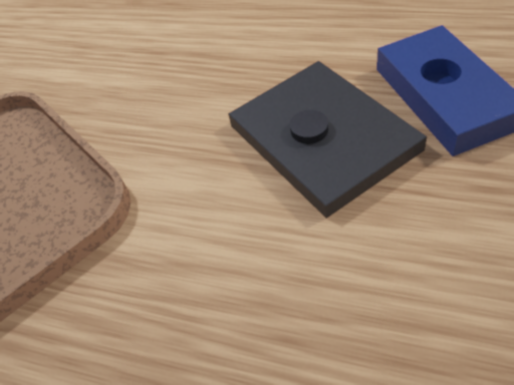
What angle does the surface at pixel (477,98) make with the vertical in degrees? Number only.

90

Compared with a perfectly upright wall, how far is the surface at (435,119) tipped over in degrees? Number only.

1

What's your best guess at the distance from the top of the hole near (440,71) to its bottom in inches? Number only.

0.5

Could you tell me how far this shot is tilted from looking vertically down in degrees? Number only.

39

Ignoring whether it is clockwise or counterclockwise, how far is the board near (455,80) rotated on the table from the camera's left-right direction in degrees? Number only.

70

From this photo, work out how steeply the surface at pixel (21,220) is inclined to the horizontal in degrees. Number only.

0

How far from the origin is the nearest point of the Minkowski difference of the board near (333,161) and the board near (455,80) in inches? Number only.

0.4

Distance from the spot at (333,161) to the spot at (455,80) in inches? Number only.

4.0

